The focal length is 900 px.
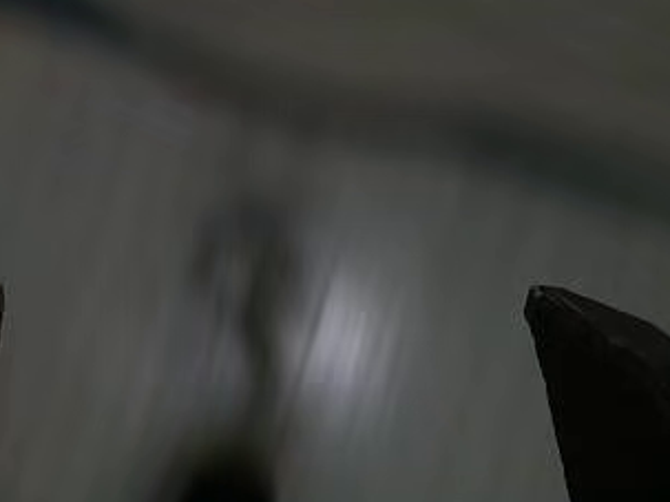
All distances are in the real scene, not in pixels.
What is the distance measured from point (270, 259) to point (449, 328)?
0.459 ft

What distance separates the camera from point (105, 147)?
656 mm

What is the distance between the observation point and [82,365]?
64.7cm

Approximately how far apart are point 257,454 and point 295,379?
0.061 metres

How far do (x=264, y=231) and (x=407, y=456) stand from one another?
19.3 cm

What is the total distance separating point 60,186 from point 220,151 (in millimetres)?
123

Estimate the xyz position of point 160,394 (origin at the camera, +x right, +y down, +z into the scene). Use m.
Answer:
(-0.128, 0.105, 0.653)

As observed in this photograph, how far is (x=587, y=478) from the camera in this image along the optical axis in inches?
4.14

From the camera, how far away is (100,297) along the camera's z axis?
651 mm

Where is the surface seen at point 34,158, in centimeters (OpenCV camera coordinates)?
(-22.6, -7.0, 65.0)

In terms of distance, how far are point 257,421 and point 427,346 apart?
13.6cm

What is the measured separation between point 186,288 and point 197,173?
3.39 inches

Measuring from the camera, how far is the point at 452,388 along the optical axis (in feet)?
2.231

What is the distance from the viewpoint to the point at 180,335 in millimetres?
657

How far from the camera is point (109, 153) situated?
2.152 feet

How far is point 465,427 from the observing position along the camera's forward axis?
0.680m

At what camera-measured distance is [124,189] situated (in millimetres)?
656

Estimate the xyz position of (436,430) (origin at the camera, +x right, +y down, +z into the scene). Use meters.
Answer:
(0.071, 0.129, 0.678)
